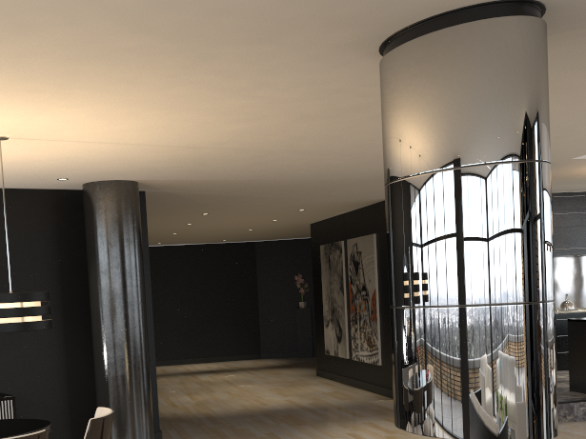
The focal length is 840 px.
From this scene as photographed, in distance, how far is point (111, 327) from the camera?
26.2 feet

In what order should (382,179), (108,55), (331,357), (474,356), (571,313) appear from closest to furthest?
(474,356) → (108,55) → (382,179) → (571,313) → (331,357)

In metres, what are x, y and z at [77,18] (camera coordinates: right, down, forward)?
(-0.87, -0.80, 3.49)

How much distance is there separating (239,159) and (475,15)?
12.6 ft

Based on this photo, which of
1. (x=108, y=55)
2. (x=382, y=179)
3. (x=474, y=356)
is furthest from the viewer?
(x=382, y=179)

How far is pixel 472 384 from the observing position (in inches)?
144

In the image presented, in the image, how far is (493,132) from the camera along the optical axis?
12.1ft

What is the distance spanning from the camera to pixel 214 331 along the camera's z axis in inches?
754

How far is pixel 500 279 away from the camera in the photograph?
364 centimetres

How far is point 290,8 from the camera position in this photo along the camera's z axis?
11.8 ft

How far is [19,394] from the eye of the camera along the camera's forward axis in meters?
7.96

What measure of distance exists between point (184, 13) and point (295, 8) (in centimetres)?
45

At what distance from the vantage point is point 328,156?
7.60 meters

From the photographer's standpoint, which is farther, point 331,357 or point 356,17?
point 331,357

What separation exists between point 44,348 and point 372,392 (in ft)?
18.7

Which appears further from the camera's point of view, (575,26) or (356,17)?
(575,26)

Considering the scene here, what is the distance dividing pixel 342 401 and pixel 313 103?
696cm

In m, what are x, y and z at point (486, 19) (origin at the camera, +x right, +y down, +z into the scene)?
(0.79, -0.81, 3.73)

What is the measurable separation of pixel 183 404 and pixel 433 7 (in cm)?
921

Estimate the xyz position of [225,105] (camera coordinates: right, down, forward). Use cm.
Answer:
(-42, -69, 527)

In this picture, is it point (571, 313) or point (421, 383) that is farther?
point (571, 313)

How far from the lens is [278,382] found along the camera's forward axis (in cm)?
1430

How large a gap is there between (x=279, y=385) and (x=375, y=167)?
250 inches
